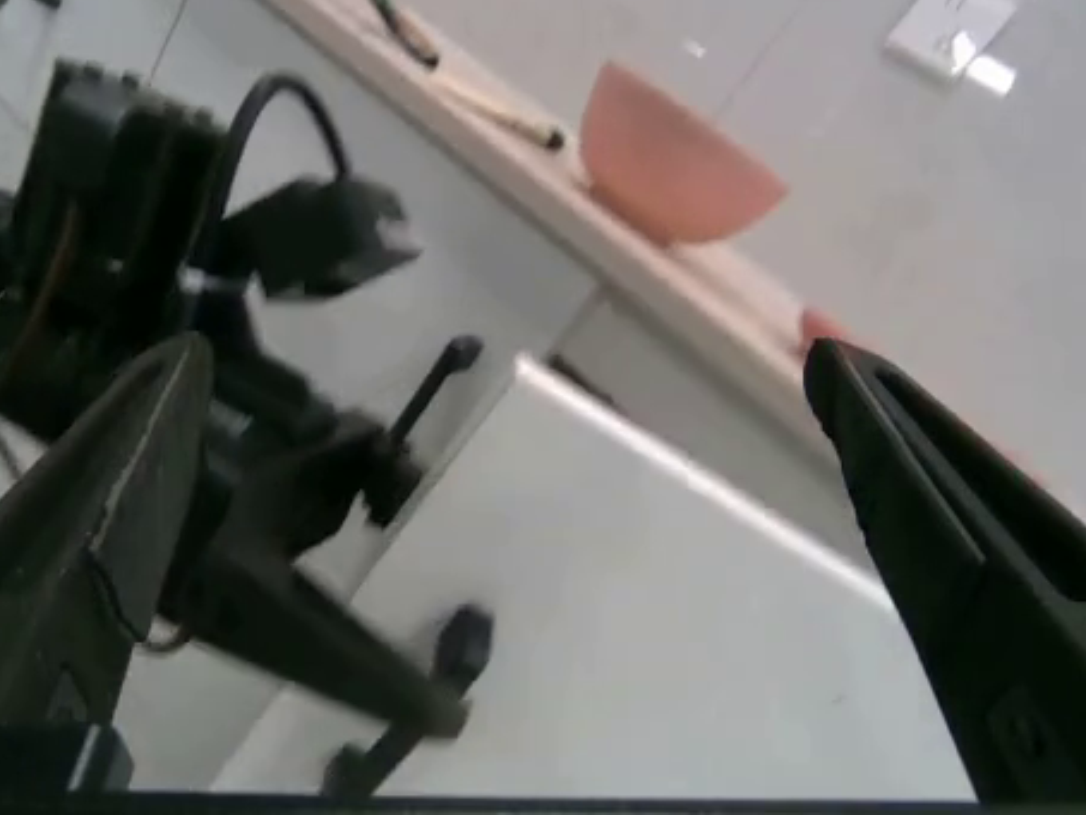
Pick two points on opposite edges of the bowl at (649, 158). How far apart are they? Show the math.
Actual size ≈ 12.4 cm
Opposite edges: (586, 109), (742, 229)
Apparent size = √((742 − 586)² + (229 − 109)²) = 197 px
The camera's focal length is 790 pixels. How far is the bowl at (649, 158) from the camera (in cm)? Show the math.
Depth = focal length × actual size ÷ apparent size = 790 × 12.4 ÷ 197 = 49.7 cm
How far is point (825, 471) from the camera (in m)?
0.372
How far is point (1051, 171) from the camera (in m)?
0.783
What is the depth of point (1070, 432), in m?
0.785
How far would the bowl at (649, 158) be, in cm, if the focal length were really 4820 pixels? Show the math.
Depth = focal length × actual size ÷ apparent size = 4820 × 12.4 ÷ 197 = 303.4 cm
